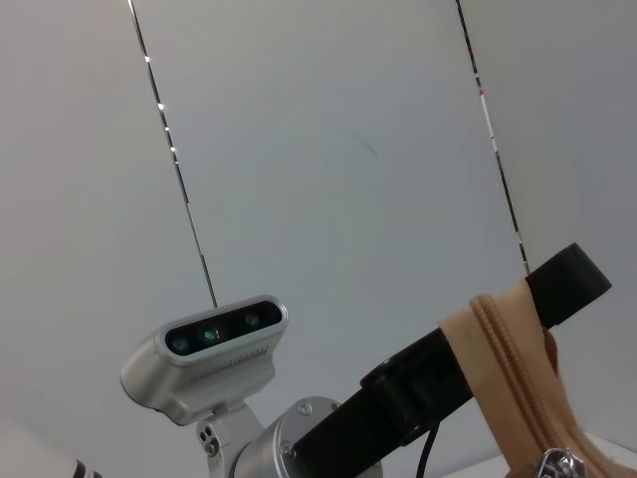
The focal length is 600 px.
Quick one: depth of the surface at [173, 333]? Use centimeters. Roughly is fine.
The range from the camera to the surface at [173, 333] is 25 centimeters.

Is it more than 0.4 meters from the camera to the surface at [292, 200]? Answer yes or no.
yes

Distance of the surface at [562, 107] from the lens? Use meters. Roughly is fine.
The distance between the lens and the surface at [562, 107] is 0.69 meters.

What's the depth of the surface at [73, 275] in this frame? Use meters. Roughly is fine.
The surface at [73, 275] sits 0.69 meters from the camera.

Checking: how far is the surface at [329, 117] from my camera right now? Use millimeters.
Along the camera's viewing axis, the surface at [329, 117] is 759 millimeters out.

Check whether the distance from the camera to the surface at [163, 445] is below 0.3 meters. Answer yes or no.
no

